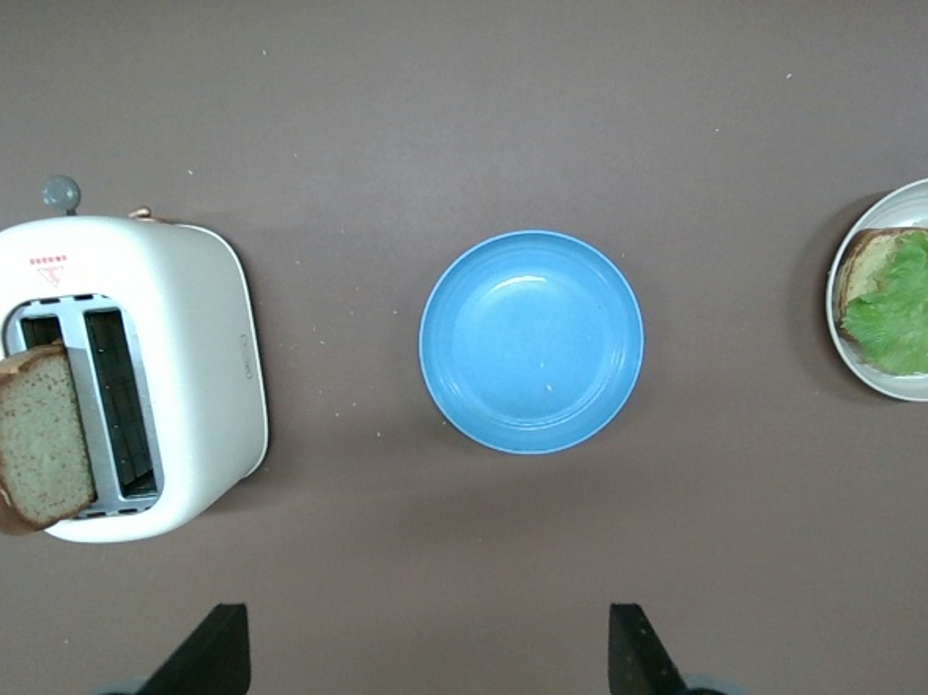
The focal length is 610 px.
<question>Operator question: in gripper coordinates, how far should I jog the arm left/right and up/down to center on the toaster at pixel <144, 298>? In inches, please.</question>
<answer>left 7.9 in; up 3.8 in</answer>
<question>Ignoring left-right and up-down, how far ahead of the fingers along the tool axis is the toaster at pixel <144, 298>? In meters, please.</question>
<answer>0.238 m</answer>
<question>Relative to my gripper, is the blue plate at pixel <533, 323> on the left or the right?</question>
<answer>right</answer>
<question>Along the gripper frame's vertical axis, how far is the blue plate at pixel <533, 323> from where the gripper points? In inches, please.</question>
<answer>up 3.3 in</answer>
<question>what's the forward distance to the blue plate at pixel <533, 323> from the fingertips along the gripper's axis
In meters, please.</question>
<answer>0.398 m</answer>
